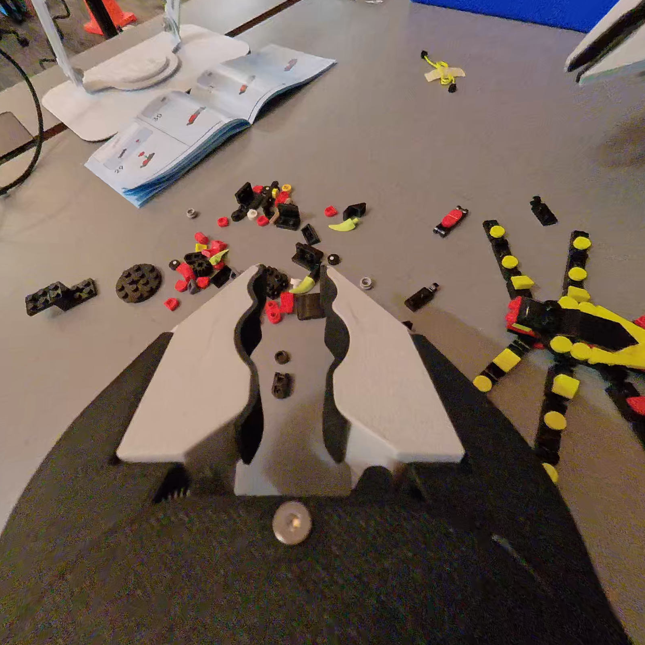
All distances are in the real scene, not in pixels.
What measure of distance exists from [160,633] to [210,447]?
1.10 inches

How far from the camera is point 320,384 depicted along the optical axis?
0.183 meters

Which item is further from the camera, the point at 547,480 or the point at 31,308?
the point at 31,308

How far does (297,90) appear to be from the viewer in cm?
31.9

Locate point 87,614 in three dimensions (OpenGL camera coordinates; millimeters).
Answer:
(-30, -37, -42)

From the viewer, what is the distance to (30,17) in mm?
2399

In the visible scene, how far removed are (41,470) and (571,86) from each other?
0.420 meters

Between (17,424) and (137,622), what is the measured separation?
0.210 meters

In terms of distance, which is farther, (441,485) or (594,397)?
(594,397)

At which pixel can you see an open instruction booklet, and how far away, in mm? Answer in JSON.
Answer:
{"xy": [204, 116], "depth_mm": 283}

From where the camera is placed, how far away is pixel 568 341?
0.164 metres

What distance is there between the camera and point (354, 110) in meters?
0.295

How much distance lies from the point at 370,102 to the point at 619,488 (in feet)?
1.064

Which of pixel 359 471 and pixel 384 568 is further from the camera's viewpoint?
pixel 359 471

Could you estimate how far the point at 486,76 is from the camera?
301 millimetres

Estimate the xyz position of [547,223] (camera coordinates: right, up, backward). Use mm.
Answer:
(145, 66, -219)

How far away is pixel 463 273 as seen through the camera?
0.684 ft

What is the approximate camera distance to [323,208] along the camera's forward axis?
0.242m

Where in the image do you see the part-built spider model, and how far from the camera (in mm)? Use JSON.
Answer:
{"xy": [585, 337], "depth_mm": 163}
